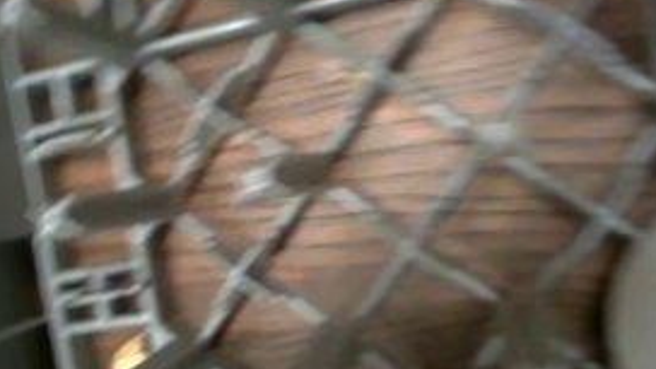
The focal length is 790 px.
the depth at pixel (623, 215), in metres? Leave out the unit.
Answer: 0.239
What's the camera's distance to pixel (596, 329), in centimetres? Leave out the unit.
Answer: 24.4
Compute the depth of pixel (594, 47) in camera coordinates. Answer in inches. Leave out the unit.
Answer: 9.4
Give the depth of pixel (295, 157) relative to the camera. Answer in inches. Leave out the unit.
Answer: 10.2
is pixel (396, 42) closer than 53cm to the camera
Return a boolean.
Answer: True
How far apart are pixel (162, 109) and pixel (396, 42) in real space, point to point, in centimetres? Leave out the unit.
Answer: 8.3
